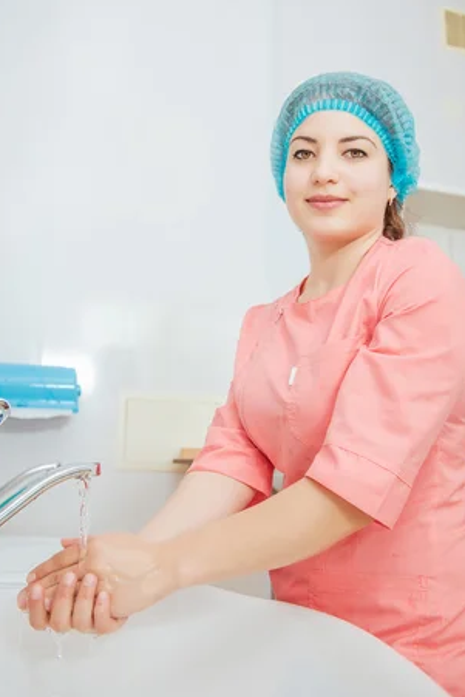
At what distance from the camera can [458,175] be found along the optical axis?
256 centimetres

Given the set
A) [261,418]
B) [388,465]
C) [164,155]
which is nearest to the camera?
[388,465]

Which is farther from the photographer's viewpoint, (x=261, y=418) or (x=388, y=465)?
(x=261, y=418)

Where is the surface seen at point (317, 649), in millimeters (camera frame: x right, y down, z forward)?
(65, 229, 554)

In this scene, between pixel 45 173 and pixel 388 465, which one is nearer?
pixel 388 465

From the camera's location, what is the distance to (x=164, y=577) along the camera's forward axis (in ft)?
2.00

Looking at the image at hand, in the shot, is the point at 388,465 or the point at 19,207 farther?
the point at 19,207

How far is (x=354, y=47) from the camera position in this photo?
251 centimetres

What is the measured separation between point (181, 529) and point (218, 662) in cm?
23

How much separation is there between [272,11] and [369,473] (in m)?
2.04

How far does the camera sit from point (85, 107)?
2.05 meters

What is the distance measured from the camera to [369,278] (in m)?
0.85

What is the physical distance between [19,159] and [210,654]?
5.40 ft

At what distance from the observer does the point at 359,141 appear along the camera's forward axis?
93 cm

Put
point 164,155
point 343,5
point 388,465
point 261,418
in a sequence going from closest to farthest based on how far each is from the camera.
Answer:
point 388,465 → point 261,418 → point 164,155 → point 343,5

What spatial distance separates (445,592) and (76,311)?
140cm

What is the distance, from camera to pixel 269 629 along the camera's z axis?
24.8 inches

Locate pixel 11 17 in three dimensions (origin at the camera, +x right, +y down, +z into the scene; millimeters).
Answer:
(-641, -959, 2036)

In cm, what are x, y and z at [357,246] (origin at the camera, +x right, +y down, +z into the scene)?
(17, -14, 94)

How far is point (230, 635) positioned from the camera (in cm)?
66

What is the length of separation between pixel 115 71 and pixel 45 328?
2.63 ft

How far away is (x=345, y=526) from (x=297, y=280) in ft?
5.33

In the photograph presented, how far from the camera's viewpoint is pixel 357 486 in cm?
65
